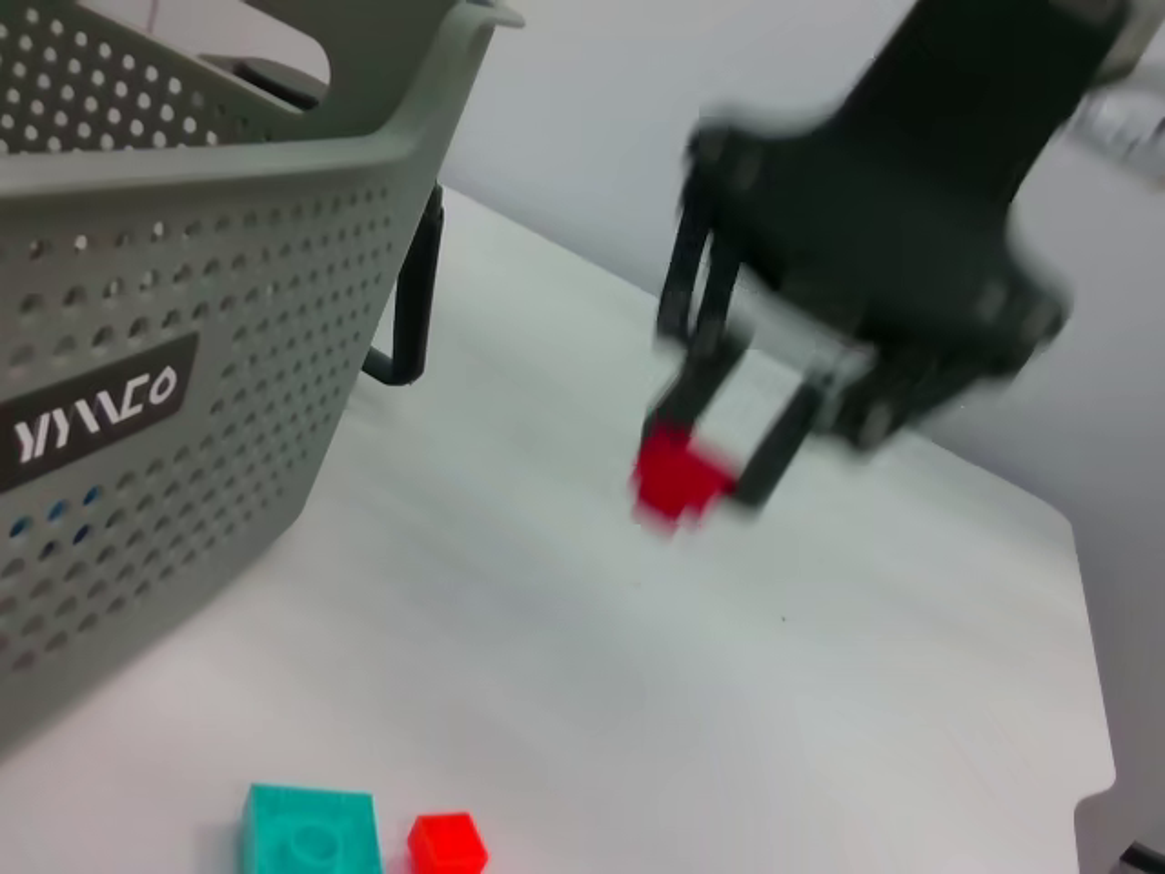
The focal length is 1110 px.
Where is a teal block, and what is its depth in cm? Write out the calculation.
Location: (297, 829)
Edge pixels: (243, 829), (375, 829)
Span in pixels = 375 - 243 = 132 px
True span ≈ 3.1 cm
Distance = focal length × true span / span in pixels = 1110 × 3.1 / 132 = 26.1 cm
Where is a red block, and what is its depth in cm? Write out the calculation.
Location: (446, 845)
Edge pixels: (408, 843), (481, 843)
Span in pixels = 481 - 408 = 73 px
True span ≈ 1.8 cm
Distance = focal length × true span / span in pixels = 1110 × 1.8 / 73 = 27.4 cm
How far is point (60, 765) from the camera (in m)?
0.271
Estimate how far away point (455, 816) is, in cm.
29.1
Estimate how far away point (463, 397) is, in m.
0.560
